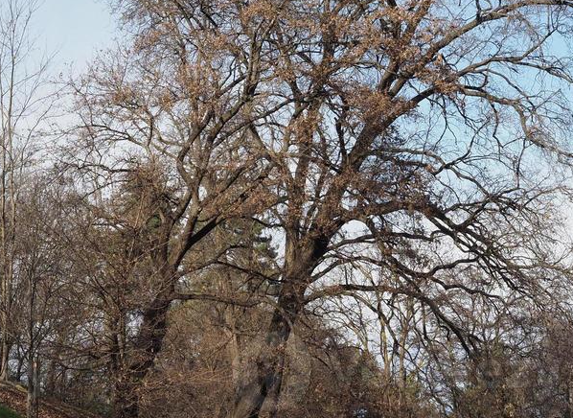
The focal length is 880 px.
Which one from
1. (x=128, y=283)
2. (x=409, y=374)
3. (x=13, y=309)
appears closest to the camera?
(x=13, y=309)

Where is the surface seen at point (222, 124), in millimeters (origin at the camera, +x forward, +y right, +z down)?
(15083, -1096, -1459)

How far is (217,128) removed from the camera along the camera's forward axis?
1515 centimetres

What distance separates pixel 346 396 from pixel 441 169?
44.7 ft

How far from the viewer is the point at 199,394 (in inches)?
802

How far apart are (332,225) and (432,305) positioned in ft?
7.25

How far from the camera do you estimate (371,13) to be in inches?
614

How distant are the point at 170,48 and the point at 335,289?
5.40 m

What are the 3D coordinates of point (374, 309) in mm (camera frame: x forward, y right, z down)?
(15627, 1543, 1760)

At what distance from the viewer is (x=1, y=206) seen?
35.9 ft

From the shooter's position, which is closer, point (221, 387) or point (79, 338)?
point (79, 338)

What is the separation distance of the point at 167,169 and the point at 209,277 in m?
4.25

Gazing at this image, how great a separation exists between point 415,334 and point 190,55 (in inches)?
256

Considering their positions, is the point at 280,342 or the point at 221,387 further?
the point at 221,387

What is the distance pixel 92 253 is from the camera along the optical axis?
1424 centimetres

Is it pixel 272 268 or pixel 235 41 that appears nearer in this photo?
pixel 235 41

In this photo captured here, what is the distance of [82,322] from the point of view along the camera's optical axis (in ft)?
48.0

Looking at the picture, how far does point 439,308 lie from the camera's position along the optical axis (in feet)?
51.6

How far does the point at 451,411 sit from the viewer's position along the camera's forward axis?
25.5 m

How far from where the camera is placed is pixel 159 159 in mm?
15689

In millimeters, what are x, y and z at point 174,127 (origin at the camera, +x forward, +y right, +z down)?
(15791, -2009, -1477)

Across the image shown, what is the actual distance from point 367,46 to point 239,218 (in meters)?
3.85

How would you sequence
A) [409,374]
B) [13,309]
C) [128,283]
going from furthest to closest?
[409,374], [128,283], [13,309]
